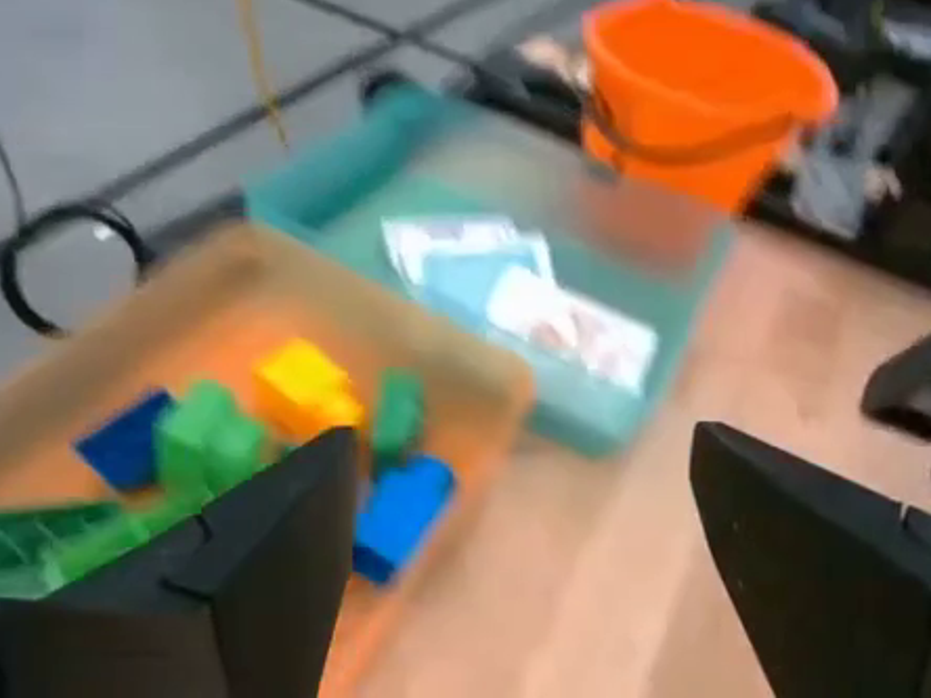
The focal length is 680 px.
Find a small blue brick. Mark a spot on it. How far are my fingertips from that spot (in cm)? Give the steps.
Where the fingertips would meet: pixel (521, 446), depth ≈ 11.0 cm
Small blue brick: pixel (414, 489), depth ≈ 30.1 cm
Ahead = object depth − fingertip depth = 30.1 − 11.0 = 19.1 cm
Right of the fingertips ≈ -3.0 cm
Down from the fingertips ≈ 5.2 cm
Distance = √(ahead² + right² + down²) = √(19.1² + (-3.0)² + 5.2²) = 20.0 cm
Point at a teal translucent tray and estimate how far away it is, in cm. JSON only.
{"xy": [432, 160], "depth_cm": 52.2}
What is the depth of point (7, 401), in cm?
28.5
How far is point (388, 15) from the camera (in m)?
2.740
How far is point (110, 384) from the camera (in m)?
0.340
